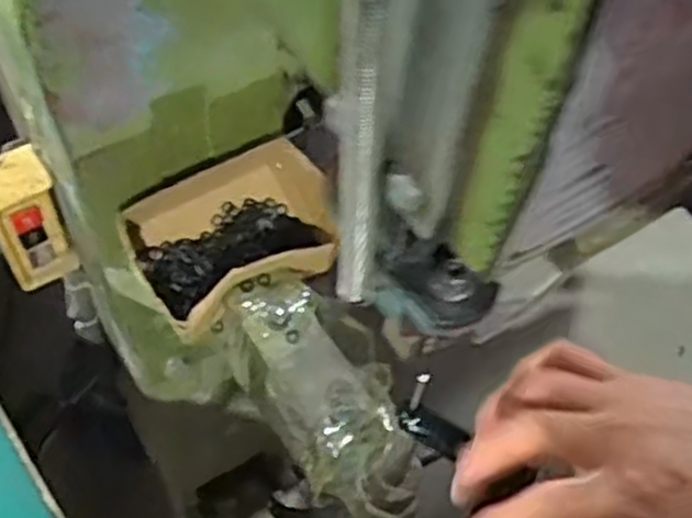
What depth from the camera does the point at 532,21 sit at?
0.508 feet

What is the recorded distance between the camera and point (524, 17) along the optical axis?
0.156 meters

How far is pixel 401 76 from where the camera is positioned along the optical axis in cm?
19.1

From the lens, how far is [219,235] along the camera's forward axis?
63.5cm

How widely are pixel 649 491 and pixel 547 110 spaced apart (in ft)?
0.718

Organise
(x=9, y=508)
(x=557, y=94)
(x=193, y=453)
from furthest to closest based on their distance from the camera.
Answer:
1. (x=193, y=453)
2. (x=9, y=508)
3. (x=557, y=94)

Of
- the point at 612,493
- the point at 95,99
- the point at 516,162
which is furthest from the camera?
the point at 95,99

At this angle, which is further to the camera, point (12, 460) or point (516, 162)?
point (12, 460)

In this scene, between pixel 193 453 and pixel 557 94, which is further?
pixel 193 453

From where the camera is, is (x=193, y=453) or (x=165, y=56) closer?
(x=165, y=56)

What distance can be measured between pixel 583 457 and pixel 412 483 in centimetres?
17.9

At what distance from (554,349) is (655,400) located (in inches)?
1.90

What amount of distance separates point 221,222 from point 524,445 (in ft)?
1.149

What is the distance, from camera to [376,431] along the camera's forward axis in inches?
21.08

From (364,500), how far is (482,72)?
0.389m

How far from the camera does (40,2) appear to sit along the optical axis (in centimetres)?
45.0

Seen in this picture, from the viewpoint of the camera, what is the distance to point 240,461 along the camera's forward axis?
1.188 meters

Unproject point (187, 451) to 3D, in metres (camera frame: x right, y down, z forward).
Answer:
(-0.221, 0.268, 1.200)

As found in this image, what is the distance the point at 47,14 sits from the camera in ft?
1.499

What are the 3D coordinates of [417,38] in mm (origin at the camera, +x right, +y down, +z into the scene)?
(15, -46, 181)

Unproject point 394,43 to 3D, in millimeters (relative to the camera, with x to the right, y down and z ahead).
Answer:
(11, -47, 186)

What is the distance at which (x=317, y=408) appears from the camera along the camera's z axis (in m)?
0.557

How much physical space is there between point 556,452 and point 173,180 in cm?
36.5
